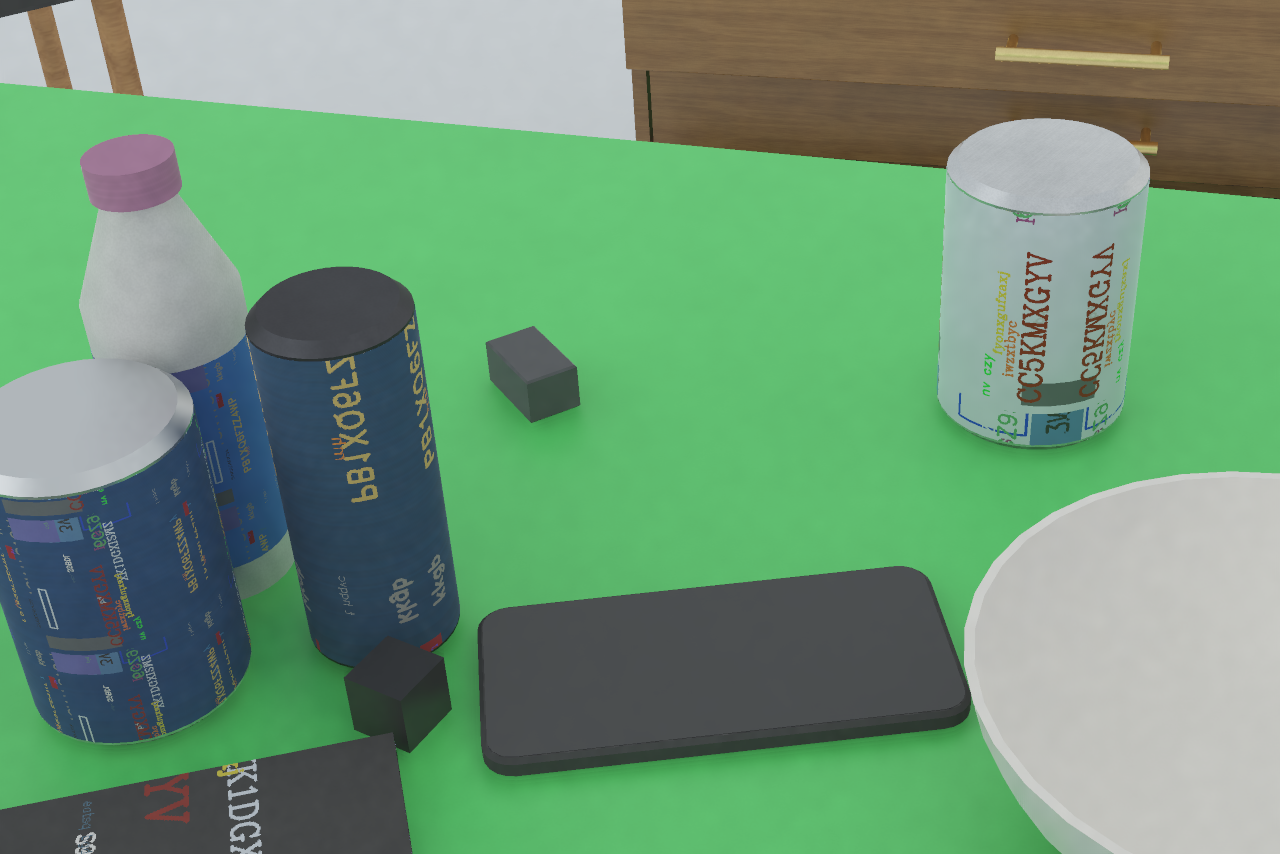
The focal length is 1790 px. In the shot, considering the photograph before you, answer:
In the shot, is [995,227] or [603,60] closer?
[995,227]

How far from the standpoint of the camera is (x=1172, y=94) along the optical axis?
1.370 meters

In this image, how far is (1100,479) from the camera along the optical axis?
0.682 metres

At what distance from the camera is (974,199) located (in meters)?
0.651

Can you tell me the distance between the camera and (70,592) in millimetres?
551

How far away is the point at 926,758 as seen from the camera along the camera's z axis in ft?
1.864

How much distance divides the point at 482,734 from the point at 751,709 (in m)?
0.087

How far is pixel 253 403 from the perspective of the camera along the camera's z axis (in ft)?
2.045

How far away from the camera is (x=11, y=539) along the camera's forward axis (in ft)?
1.781

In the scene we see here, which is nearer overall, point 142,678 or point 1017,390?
point 142,678

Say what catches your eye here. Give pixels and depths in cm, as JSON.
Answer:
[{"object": "can", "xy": [115, 553], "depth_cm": 54.7}, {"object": "bottle", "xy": [184, 333], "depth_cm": 58.9}]

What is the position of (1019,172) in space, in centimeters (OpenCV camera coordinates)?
(13.9, -9.3, 65.6)

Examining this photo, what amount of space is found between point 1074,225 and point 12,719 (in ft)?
1.335

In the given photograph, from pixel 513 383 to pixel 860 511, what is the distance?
0.157 m

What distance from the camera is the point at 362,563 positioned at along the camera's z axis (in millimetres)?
585

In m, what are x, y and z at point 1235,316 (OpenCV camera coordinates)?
(0.256, -0.048, 0.772)

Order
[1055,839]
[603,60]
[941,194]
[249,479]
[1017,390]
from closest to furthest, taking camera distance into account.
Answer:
1. [1055,839]
2. [249,479]
3. [1017,390]
4. [941,194]
5. [603,60]

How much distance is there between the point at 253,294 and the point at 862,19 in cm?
71.5
